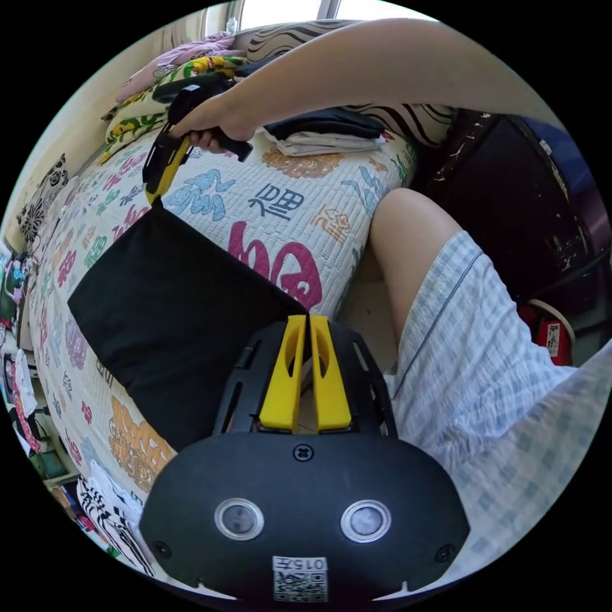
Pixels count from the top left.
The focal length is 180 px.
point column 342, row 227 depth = 28 cm.
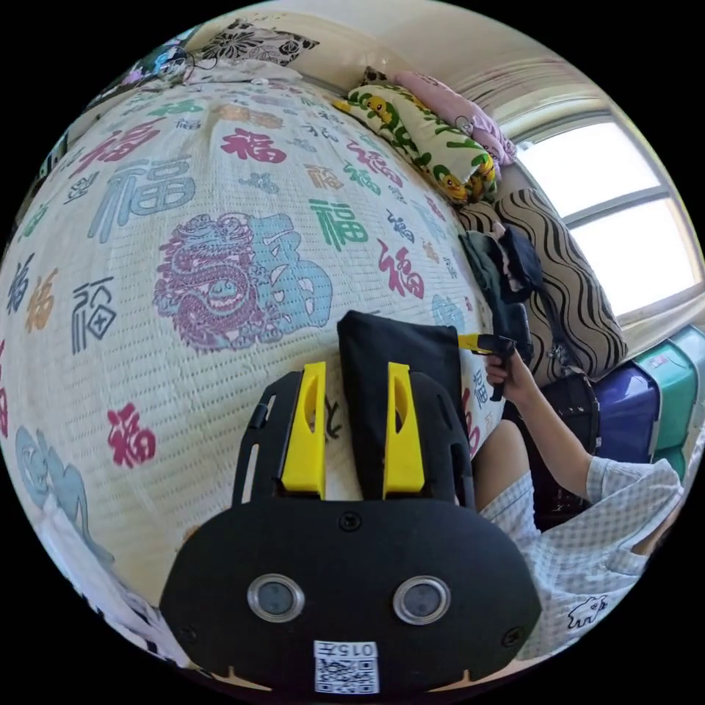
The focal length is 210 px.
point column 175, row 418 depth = 13 cm.
